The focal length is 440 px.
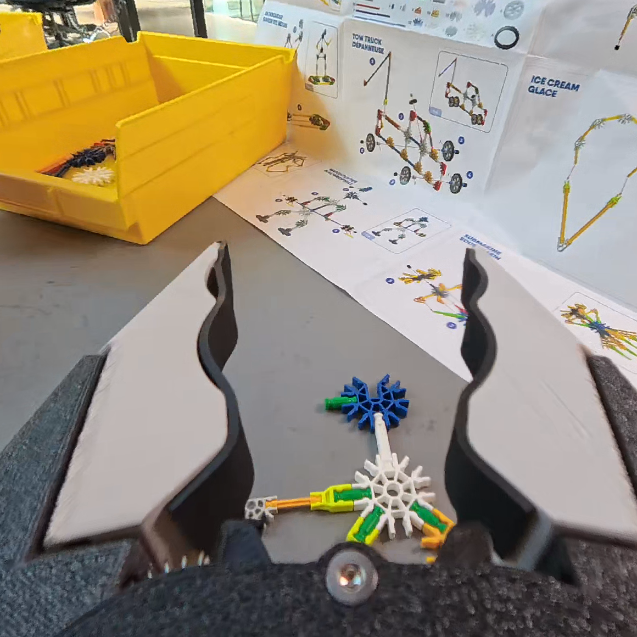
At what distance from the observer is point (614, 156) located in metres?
0.295

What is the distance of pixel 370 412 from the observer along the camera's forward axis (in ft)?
0.781

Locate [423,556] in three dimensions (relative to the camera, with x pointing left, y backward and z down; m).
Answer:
(-0.046, -0.192, 0.101)

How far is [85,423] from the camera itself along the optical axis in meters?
0.080

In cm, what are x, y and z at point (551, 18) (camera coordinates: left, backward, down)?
(-16.9, -29.4, -21.6)

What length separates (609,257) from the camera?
307mm

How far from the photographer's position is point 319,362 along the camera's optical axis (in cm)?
27.4

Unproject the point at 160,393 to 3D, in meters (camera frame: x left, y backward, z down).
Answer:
(0.028, -0.085, 0.013)

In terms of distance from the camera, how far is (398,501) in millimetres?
203

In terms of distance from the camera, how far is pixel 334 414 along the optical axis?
0.245 m

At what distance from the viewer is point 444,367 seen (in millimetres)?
270

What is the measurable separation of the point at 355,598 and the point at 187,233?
14.55 inches

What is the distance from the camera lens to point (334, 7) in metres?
0.416
